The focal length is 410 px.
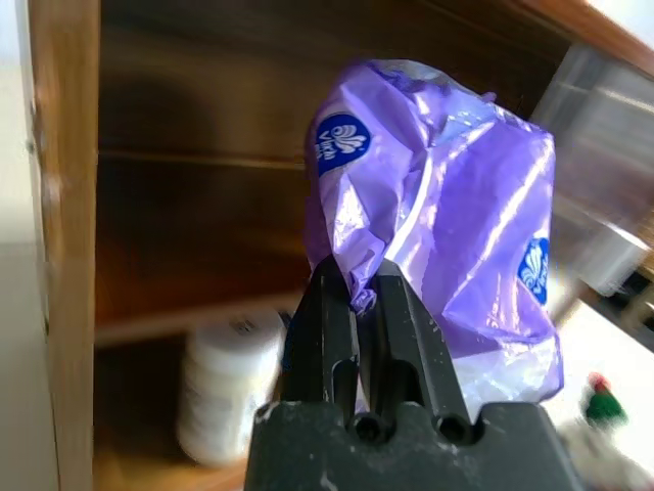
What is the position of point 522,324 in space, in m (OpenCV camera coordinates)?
(0.057, 0.023, 0.115)

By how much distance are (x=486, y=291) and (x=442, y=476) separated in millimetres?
73

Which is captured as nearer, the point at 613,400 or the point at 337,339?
the point at 337,339

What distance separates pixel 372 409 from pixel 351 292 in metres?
0.024

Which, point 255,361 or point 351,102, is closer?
point 351,102

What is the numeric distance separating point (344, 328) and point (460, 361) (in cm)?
4.7

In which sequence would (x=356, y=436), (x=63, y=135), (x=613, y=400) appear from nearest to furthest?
(x=356, y=436) < (x=63, y=135) < (x=613, y=400)

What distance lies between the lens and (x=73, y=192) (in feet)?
0.338

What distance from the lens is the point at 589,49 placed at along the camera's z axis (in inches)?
7.60

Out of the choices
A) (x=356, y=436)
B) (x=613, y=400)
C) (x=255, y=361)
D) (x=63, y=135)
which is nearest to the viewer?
(x=356, y=436)

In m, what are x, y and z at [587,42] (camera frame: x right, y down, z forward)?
(0.123, -0.096, 0.185)

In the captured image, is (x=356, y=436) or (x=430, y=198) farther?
(x=430, y=198)

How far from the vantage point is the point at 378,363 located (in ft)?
0.249

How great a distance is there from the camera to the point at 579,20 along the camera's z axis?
17.0cm

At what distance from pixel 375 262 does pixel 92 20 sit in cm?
8.4

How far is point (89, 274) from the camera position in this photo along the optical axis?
114 millimetres

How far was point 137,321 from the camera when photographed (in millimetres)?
153

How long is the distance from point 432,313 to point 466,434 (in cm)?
5.1

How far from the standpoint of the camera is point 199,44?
26.7cm

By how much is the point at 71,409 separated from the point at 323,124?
0.134m

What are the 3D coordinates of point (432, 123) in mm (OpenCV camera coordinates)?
(33, -38, 124)

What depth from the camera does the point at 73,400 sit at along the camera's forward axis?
140 millimetres

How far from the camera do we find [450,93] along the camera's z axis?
0.135m
